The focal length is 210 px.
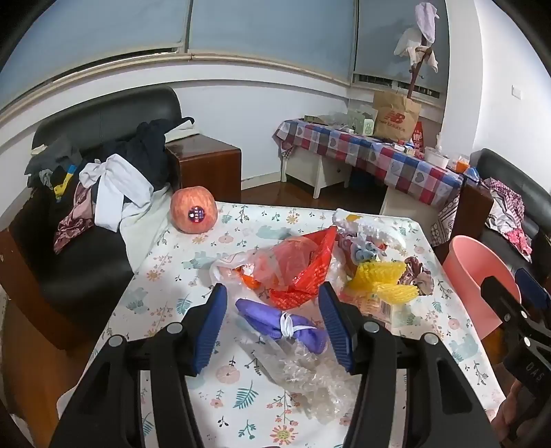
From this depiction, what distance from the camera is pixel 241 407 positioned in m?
0.141

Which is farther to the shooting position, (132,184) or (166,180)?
(166,180)

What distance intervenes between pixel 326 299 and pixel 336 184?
1795mm

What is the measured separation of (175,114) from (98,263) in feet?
2.464

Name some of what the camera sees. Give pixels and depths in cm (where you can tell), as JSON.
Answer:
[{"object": "red mesh bag", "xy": [305, 274]}, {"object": "apple", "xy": [193, 214], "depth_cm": 30.3}]

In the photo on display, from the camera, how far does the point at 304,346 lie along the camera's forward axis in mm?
174

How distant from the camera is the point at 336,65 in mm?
1408

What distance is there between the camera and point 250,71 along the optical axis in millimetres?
1049

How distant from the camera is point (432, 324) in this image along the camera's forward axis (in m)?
0.213

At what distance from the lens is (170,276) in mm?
260

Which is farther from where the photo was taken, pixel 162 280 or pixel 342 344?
pixel 162 280

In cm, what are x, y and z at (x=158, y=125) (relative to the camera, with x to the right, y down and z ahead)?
(-46.7, -43.7, 68.4)

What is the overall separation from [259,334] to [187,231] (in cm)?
20.1

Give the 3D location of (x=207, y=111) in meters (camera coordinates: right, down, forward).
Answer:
(-0.406, -0.754, 1.100)

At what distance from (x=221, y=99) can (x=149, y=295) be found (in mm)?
1280

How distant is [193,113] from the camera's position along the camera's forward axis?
1052mm

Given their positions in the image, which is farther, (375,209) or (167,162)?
(375,209)

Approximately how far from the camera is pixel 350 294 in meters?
0.215
